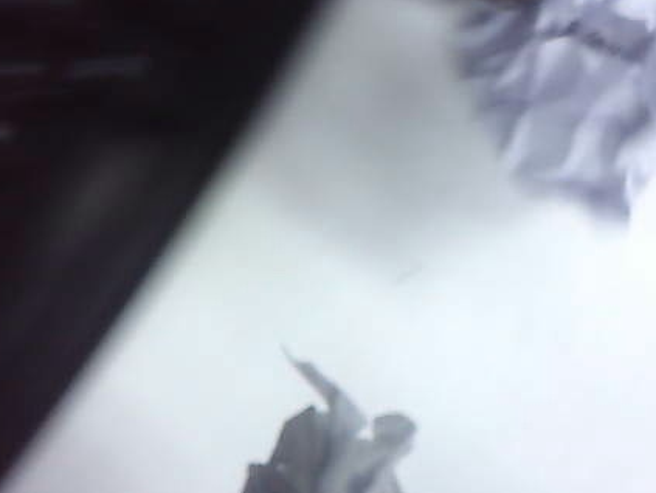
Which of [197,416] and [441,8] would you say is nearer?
[441,8]

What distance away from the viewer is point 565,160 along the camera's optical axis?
0.452ft

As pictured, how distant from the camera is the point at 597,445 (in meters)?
0.19

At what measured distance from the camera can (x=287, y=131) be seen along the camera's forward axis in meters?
0.18

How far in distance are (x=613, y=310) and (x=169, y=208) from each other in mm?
120

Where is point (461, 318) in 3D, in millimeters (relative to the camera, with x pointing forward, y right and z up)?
(189, 36, -20)

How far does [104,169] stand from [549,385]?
129 millimetres

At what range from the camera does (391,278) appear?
0.19 metres

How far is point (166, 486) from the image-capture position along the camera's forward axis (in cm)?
21.6

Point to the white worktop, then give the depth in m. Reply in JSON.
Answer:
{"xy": [542, 369], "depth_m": 0.190}

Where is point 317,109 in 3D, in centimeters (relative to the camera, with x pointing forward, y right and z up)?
(17.8, -0.3, 3.5)

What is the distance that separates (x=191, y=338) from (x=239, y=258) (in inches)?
1.11

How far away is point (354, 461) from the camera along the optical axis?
0.09 m

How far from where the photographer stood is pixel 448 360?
0.632ft

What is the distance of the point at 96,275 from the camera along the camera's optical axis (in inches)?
7.43

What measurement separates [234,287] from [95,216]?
40 millimetres
